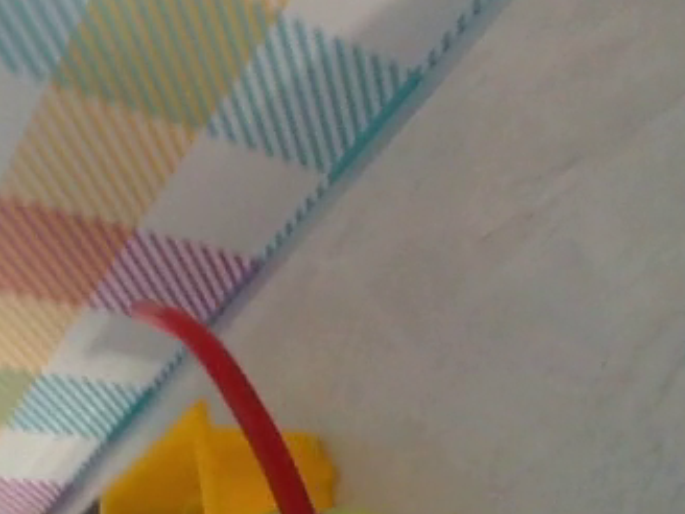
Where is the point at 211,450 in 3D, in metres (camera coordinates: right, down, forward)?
(-0.061, 0.090, 0.384)

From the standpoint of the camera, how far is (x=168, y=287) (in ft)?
1.838

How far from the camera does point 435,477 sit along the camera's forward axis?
37.0 centimetres

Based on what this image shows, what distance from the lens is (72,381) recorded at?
62.6 cm

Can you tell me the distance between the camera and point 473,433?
14.09 inches

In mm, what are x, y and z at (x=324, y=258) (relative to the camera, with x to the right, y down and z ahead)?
(-11, 0, 475)

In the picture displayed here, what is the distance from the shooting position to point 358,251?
0.449 m

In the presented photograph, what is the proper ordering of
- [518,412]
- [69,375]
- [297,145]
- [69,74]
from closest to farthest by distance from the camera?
[518,412] → [69,74] → [297,145] → [69,375]

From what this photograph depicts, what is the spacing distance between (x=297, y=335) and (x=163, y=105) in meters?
0.152

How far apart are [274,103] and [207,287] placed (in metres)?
0.167

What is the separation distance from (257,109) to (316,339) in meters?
0.133

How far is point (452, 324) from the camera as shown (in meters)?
0.381

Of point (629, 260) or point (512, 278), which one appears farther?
point (512, 278)

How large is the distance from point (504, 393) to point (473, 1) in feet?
0.681

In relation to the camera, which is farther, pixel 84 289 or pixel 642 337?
pixel 84 289

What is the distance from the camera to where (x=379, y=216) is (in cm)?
44.2

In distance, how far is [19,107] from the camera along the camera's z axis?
417 millimetres
